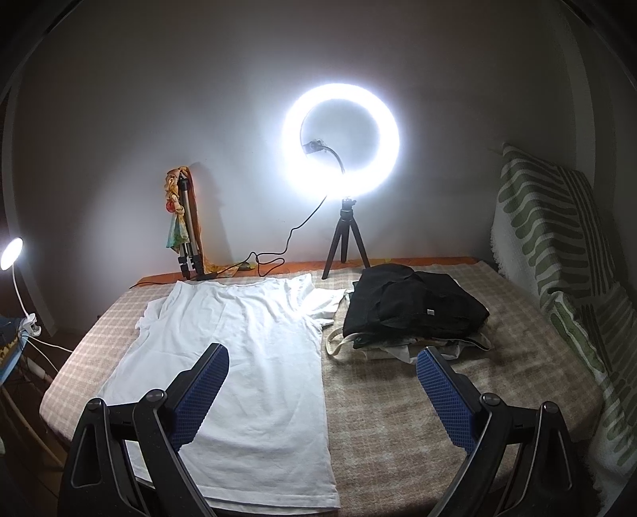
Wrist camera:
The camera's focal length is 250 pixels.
[request] What is the distance between the camera and the point at [124, 366]?
[reply] About 34.7 cm.
[request] Would you say the point at [122, 302] lies more than 140 cm from where the camera is? (yes/no)
[reply] No.
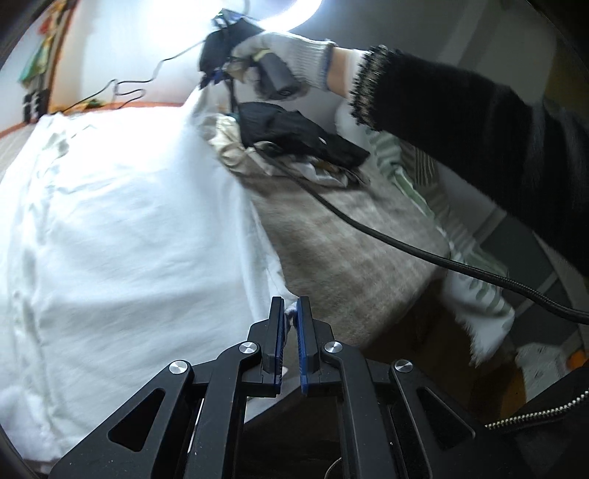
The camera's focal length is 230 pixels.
[request] What is the distance between the camera and the point at [135, 388]?
[reply] About 8.4 cm.
[request] Would you say the point at [337, 137] lies more than 90 cm from where the camera is? (yes/no)
[reply] No.
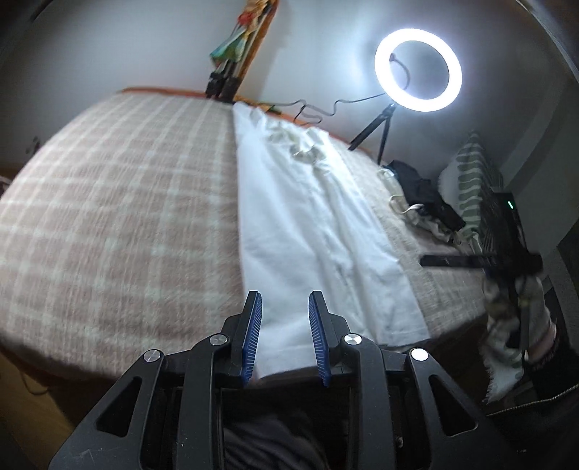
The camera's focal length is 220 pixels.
[request] What is the distance between the camera and the point at [233, 340]?
[reply] About 7.7 cm.
[request] Would you say the point at [130, 190] lies more than 9 cm from where the camera is? (yes/no)
[reply] Yes.
